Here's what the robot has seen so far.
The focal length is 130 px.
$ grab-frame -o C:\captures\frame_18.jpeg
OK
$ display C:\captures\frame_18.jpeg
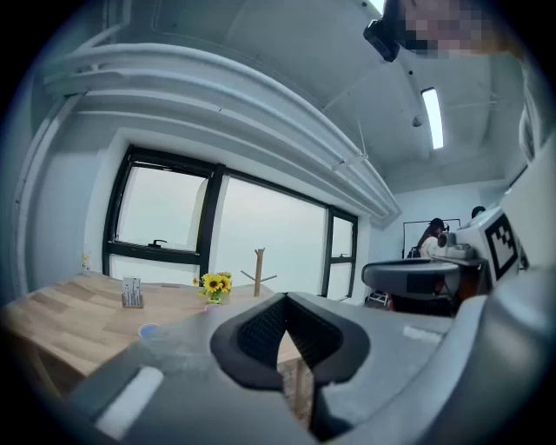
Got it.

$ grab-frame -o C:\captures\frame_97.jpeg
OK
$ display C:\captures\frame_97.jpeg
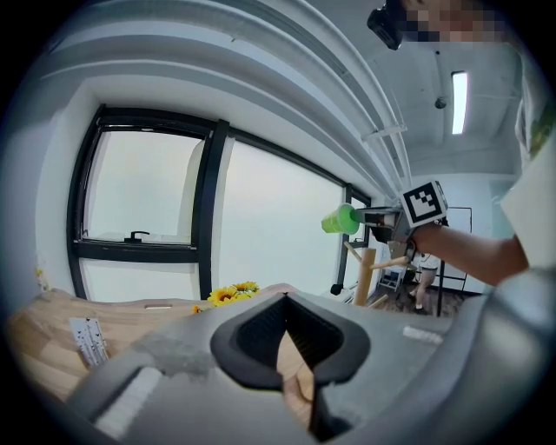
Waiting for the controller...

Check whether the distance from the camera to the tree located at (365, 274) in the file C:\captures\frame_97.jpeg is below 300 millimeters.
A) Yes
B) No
A
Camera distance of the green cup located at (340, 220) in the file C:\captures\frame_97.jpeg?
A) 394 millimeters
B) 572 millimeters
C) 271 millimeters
C
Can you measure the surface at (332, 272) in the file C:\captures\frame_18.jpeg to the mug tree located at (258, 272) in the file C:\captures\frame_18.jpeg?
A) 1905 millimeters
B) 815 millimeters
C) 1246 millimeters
A
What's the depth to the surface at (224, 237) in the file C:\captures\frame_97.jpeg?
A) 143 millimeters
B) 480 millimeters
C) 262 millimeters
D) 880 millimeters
D
